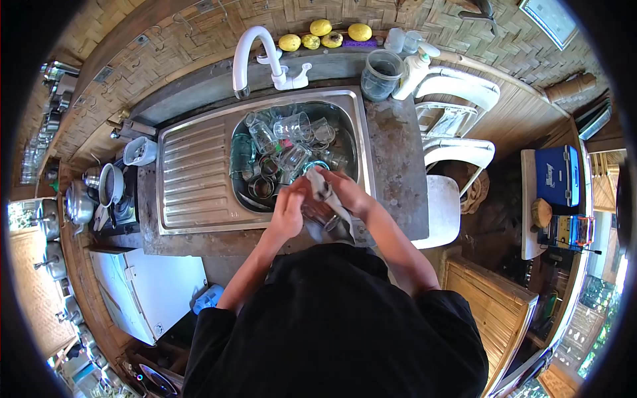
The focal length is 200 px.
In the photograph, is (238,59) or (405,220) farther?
(405,220)

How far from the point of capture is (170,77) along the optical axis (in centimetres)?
40.6

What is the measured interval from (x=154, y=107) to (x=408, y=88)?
2.564 ft

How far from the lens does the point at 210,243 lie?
0.568 metres

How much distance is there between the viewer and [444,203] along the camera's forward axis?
946 mm

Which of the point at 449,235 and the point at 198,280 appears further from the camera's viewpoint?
the point at 198,280

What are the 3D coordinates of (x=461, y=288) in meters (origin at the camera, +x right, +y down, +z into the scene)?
(0.907, 0.517, 1.005)

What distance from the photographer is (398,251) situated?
36.6cm

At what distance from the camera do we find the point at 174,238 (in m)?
0.577

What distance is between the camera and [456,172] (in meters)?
1.121

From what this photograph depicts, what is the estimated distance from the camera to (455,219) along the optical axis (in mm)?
938

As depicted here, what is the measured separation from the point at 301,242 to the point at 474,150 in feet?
2.737

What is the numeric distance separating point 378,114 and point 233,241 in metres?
0.569

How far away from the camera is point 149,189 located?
1.865ft

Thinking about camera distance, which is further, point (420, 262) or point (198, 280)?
point (198, 280)

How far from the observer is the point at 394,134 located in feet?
1.750

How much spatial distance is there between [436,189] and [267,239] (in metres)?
0.957

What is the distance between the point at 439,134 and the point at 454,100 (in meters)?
0.183

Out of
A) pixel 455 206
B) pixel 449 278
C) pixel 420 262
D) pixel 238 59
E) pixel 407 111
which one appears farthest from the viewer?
pixel 449 278

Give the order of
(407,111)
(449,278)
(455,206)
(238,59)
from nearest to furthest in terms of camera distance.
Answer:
(238,59)
(407,111)
(455,206)
(449,278)

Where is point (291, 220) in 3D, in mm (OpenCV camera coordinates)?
(-49, 20, 338)

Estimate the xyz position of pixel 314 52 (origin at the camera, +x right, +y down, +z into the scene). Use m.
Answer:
(-0.016, -0.403, 0.414)

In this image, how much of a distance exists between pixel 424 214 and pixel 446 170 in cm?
83.3
